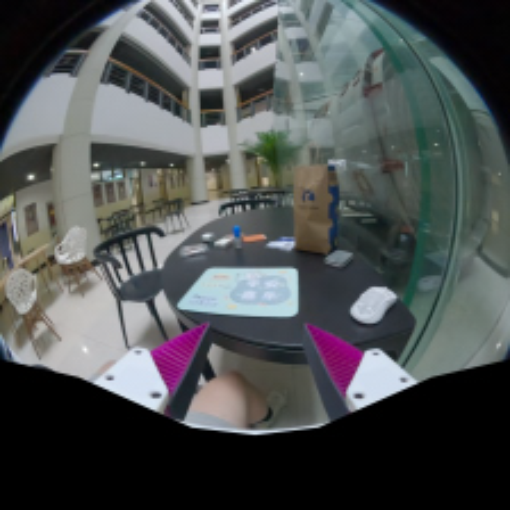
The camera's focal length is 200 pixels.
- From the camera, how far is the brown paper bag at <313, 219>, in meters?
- About 0.600 meters
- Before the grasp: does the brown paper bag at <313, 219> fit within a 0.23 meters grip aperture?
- Yes
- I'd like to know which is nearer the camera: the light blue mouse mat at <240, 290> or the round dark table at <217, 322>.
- The round dark table
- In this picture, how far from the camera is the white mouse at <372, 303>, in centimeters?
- About 31.9 centimeters
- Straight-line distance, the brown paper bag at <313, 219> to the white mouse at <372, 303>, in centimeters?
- About 34.8 centimeters
